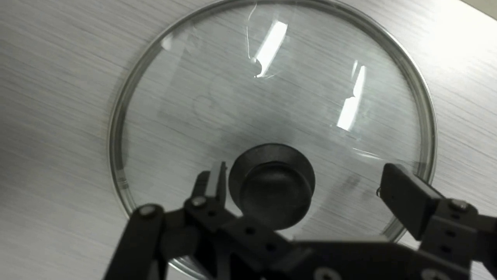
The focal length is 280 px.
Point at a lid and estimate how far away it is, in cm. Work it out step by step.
Pixel: (287, 73)
Edges: (112, 116), (434, 121)
Size in pixels = √((434 − 112)² + (121 − 116)²) = 322 px
Real size ≈ 24.3 cm
Distance from the camera = focal length × real size / size in pixels = 280 × 24.3 / 322 = 21.1 cm
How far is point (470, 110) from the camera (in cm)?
21.2
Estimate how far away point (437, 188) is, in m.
0.233
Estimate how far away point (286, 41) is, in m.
0.199
